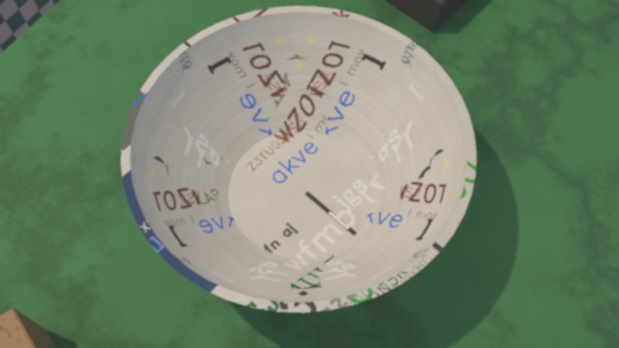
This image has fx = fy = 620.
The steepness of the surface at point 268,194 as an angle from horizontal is 0°.
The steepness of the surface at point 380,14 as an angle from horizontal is 0°.
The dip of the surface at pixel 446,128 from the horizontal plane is 60°.
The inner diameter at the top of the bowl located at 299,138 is 15.9 centimetres.
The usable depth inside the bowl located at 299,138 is 5.5 centimetres.
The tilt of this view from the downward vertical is 28°.
